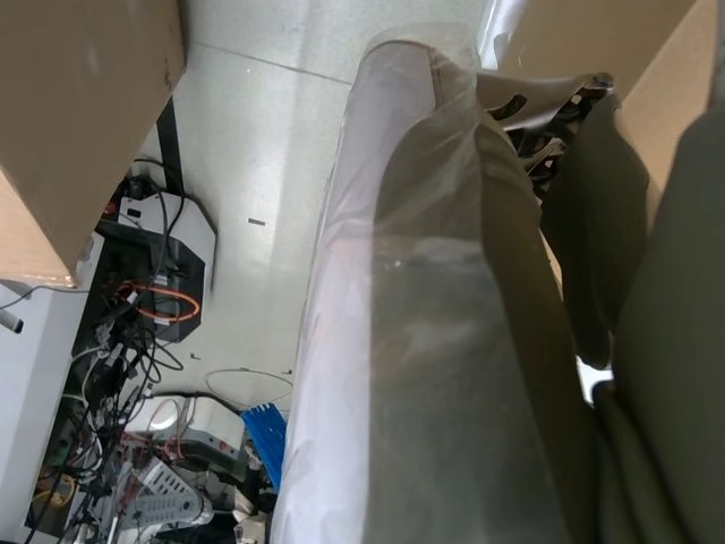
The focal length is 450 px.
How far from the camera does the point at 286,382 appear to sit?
6.549 ft
